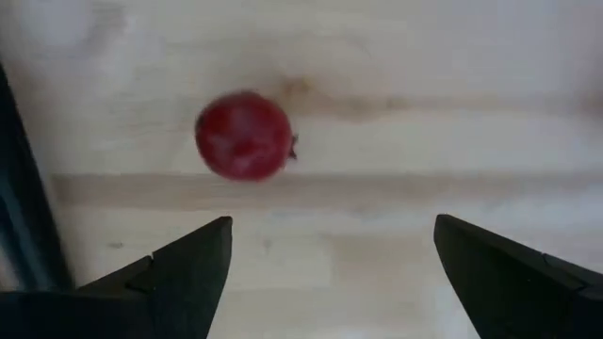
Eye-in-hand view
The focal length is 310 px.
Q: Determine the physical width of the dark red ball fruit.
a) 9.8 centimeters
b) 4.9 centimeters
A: b
